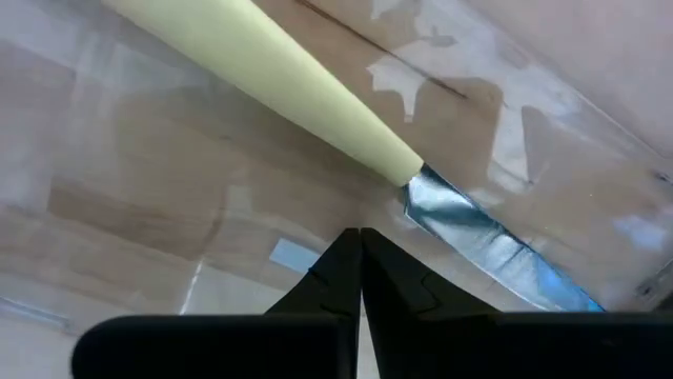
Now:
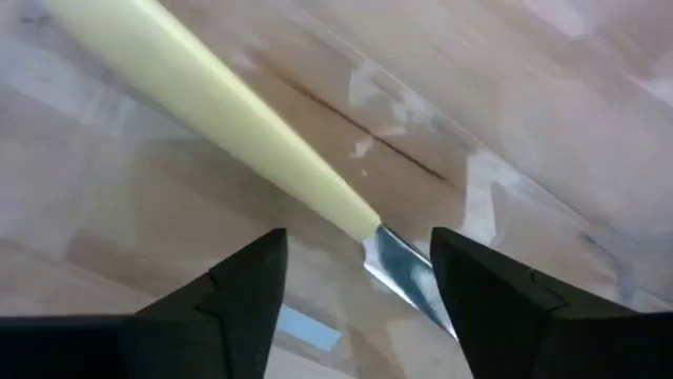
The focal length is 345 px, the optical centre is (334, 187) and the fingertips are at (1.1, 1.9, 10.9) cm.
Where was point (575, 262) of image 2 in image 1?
[638, 202]
